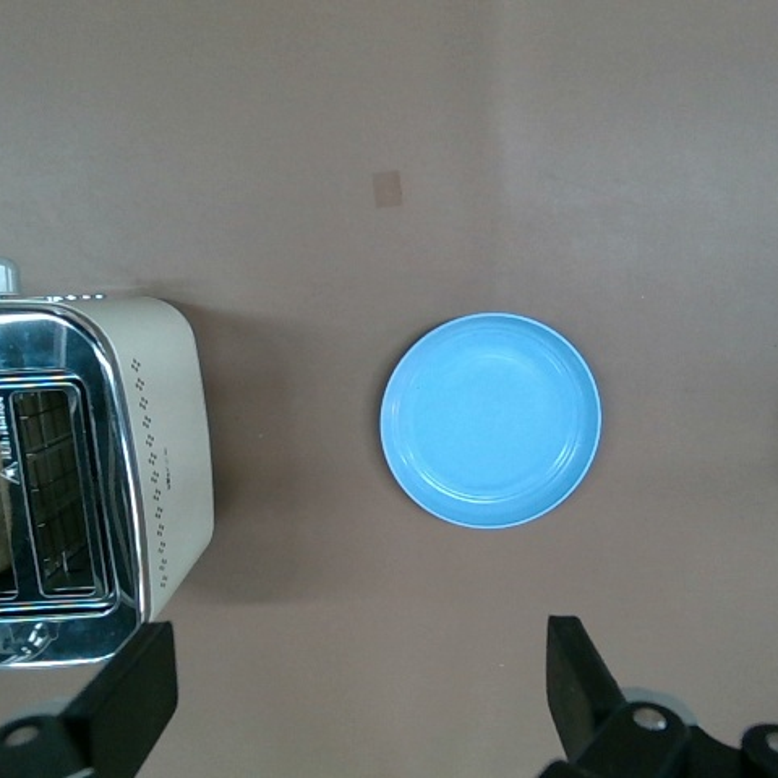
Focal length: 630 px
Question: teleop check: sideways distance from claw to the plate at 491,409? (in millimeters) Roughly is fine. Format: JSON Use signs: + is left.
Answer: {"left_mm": -89}

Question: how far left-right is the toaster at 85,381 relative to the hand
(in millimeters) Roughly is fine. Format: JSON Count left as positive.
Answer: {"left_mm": 190}

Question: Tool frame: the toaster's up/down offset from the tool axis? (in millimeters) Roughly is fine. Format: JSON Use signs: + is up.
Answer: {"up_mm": 51}

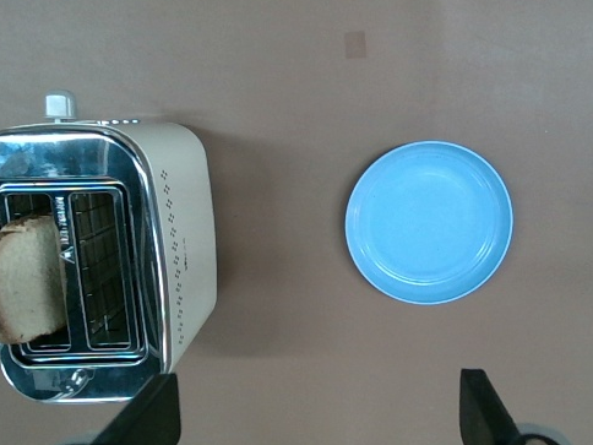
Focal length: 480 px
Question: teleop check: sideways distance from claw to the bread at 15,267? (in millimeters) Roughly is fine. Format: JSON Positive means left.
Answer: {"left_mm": 258}

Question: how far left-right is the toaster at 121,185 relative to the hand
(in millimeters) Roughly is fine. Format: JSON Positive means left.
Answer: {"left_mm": 179}

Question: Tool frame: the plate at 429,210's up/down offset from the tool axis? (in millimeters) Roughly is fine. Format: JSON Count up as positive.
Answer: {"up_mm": 17}

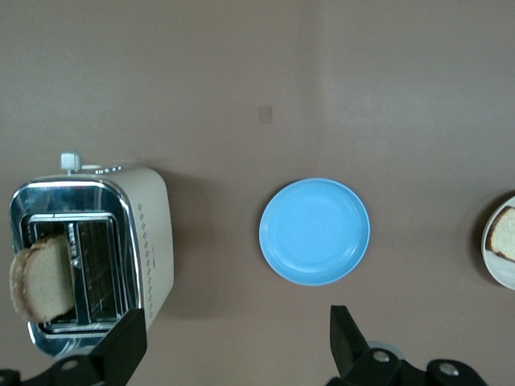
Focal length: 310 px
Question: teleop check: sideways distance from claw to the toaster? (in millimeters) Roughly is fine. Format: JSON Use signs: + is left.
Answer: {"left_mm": 171}

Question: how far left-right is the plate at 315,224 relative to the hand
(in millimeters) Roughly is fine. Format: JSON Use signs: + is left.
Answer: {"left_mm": -111}

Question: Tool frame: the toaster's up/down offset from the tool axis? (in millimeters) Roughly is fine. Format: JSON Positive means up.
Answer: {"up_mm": 26}

